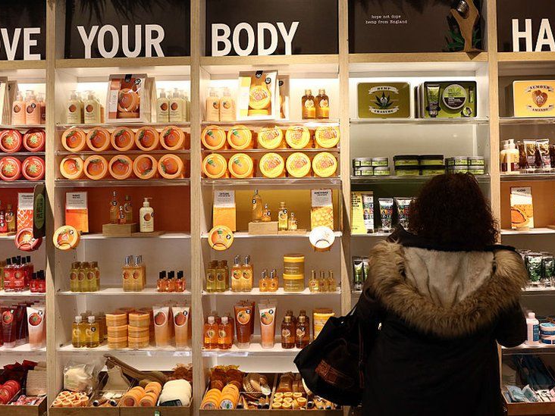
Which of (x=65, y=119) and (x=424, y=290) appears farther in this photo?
(x=65, y=119)

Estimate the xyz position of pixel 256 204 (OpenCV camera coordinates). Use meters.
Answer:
(-0.15, -0.02, 3.92)

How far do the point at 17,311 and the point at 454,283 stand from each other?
10.6 feet

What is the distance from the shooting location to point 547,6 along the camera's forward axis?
3978mm

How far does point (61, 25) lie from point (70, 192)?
4.01 feet

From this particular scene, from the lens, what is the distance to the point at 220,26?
4.06m

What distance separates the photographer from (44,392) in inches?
155

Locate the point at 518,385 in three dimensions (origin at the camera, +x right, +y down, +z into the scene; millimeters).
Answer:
(1736, 1275, 3892)

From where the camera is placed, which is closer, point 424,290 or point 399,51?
point 424,290

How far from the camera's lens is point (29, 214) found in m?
3.98

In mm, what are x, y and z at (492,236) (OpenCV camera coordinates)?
(928, 124, 2340)

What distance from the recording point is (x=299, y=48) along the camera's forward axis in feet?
13.3

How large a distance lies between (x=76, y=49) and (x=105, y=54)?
255 mm

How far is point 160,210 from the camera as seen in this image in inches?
167

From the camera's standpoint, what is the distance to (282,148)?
3809 millimetres

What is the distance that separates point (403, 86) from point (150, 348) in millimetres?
2565

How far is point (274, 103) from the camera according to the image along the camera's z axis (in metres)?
3.81

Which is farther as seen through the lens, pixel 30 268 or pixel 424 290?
pixel 30 268

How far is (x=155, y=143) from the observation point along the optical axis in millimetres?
3859

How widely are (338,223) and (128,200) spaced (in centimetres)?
154

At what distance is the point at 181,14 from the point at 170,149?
1.11 metres
